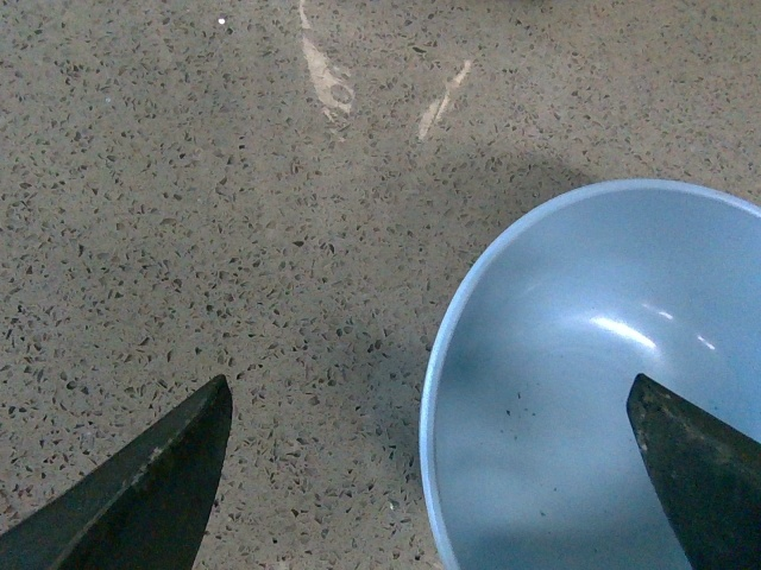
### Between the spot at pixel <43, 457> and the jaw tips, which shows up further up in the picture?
the jaw tips

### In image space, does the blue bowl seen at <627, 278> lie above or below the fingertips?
above

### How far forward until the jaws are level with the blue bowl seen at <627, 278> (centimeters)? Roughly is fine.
6 cm

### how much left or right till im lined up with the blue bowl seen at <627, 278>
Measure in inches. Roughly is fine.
right: 3 in

